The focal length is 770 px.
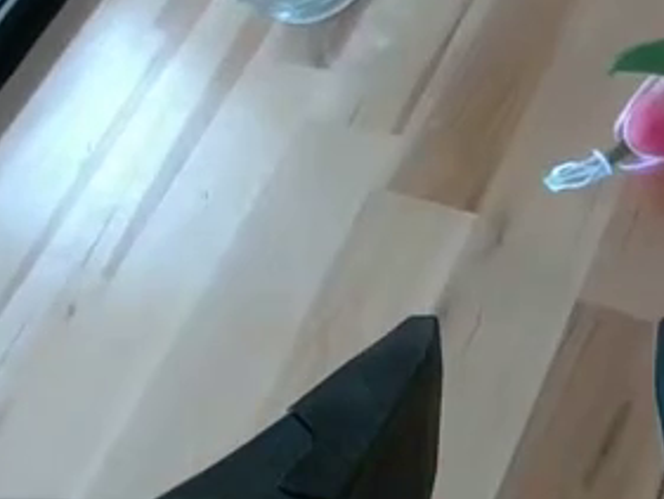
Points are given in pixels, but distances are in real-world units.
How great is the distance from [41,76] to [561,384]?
0.308 m

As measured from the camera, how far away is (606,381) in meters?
0.213

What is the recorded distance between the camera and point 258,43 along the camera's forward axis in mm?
349

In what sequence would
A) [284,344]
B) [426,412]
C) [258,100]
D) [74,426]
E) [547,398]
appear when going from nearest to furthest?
[426,412], [547,398], [284,344], [74,426], [258,100]

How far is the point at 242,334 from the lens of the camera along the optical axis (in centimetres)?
28.3

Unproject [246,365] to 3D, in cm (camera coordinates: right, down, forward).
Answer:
(-2.8, 4.0, 27.6)

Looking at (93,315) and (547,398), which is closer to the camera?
(547,398)

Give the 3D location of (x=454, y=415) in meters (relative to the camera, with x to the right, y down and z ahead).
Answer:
(0.037, 0.050, 0.231)

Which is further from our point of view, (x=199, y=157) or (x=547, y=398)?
(x=199, y=157)

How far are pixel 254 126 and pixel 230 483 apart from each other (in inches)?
10.68

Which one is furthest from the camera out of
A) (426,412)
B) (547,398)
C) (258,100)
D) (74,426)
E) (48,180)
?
(48,180)

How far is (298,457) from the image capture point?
0.224 feet

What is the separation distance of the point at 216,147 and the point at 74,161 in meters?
0.076

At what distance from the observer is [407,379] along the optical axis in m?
0.082

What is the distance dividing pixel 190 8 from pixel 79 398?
0.616 feet

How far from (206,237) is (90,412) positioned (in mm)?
75

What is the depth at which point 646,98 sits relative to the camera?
209 mm

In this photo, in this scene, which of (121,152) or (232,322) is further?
(121,152)

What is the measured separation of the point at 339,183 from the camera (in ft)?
0.958

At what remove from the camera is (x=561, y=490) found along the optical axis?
0.207 meters

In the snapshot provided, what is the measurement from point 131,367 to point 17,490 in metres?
0.056

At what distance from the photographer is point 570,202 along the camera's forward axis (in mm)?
243

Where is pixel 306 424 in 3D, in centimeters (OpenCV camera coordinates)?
(-0.2, 1.6, 7.5)
